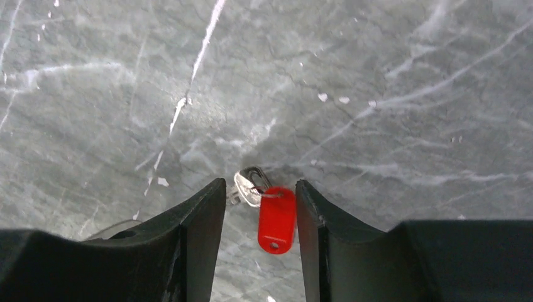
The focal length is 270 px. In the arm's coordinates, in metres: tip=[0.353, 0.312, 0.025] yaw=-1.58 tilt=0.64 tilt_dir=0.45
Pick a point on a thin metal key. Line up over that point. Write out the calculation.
Thin metal key: pixel (249, 178)
Spot straight below the gripper: (268, 175)
Error right in the image ≈ -0.012 m
Error up in the image ≈ -0.003 m
Image right, in the arm's axes = (cos(yaw), sin(yaw)) = (cos(-1.58), sin(-1.58)) = (-0.009, -1.000)
Image up, in the arm's axes = (-sin(yaw), cos(yaw)) = (1.000, -0.009)
Move = error right * image right + error up * image up = -0.012 * (-0.009, -1.000) + (-0.003) * (1.000, -0.009) = (-0.003, 0.012) m
New position = tip + move = (0.353, 0.312) + (-0.003, 0.012) = (0.350, 0.324) m
Distance to move = sqrt((-0.003)^2 + 0.012^2) = 0.012 m
Lined up to begin with (within 0.02 m)? 0.012 < 0.02, so yes
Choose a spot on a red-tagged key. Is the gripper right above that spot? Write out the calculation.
Red-tagged key: pixel (278, 199)
Spot straight below the gripper: (268, 175)
Error right in the image ≈ 0.007 m
Error up in the image ≈ -0.013 m
Image right, in the arm's axes = (cos(yaw), sin(yaw)) = (cos(-1.58), sin(-1.58)) = (-0.009, -1.000)
Image up, in the arm's axes = (-sin(yaw), cos(yaw)) = (1.000, -0.009)
Move = error right * image right + error up * image up = 0.007 * (-0.009, -1.000) + (-0.013) * (1.000, -0.009) = (-0.013, -0.007) m
New position = tip + move = (0.353, 0.312) + (-0.013, -0.007) = (0.340, 0.305) m
Distance to move = sqrt((-0.013)^2 + (-0.007)^2) = 0.015 m
Lined up (within 0.02 m)? 0.015 < 0.02, so yes
